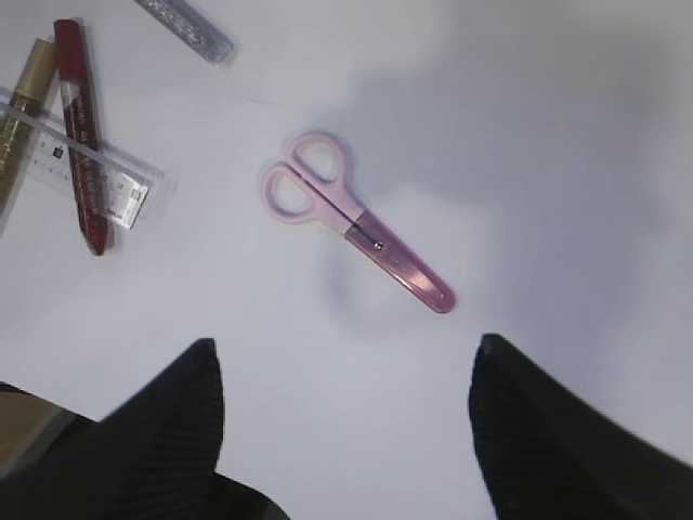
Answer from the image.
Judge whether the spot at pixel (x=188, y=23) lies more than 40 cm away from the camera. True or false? False
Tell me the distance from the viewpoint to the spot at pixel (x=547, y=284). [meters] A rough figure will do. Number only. 0.28
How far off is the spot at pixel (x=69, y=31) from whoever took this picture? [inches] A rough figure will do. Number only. 11
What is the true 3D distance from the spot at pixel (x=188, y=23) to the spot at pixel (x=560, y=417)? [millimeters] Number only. 272
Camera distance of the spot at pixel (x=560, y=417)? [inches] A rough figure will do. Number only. 3
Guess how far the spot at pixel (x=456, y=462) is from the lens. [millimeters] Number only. 291
